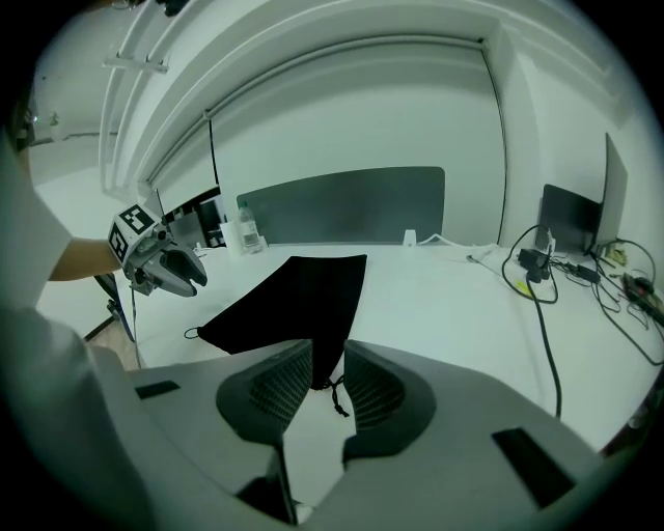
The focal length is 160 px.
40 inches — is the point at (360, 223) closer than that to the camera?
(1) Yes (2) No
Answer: (1)
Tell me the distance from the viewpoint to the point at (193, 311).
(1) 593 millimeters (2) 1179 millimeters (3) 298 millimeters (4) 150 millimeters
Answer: (3)
